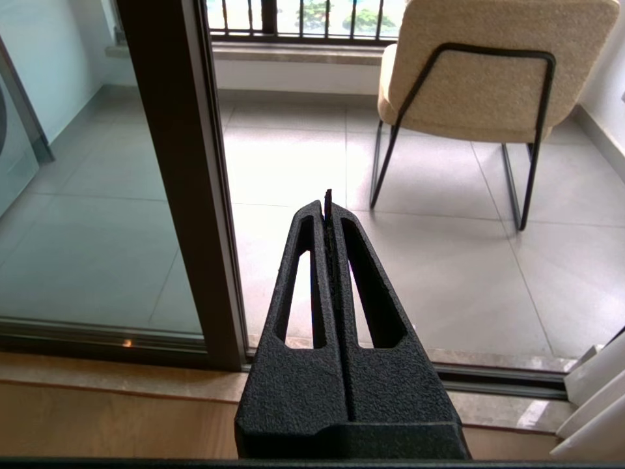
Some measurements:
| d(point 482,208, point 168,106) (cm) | 146.5 |
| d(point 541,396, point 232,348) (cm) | 82.9 |
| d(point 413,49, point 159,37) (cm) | 93.8 |
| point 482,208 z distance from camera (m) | 1.775 |
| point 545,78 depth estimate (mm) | 1267 |
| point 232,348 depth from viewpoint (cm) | 107.6 |
